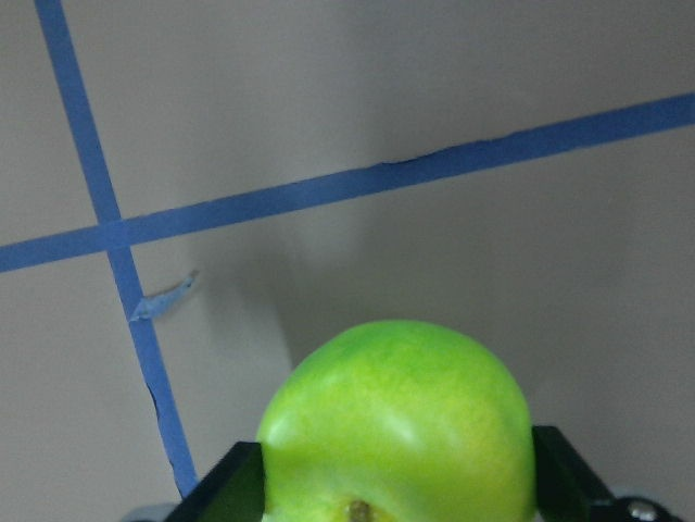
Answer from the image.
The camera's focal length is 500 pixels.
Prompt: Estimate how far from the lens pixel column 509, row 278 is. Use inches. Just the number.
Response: 6.8

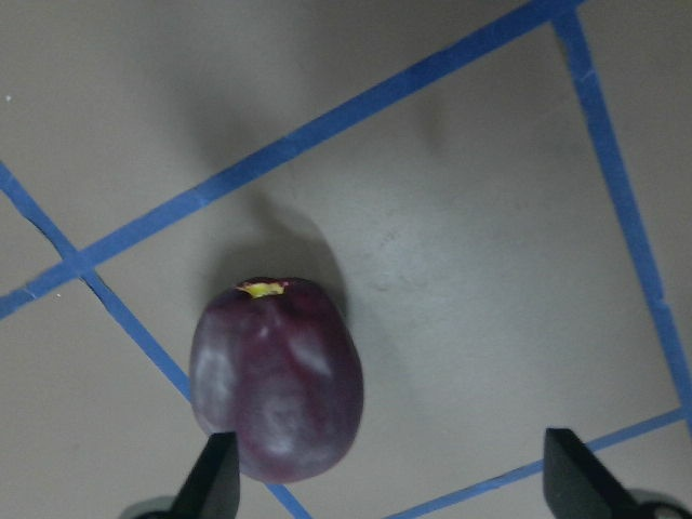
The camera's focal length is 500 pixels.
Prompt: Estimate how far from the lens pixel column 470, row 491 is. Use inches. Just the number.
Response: 11.4

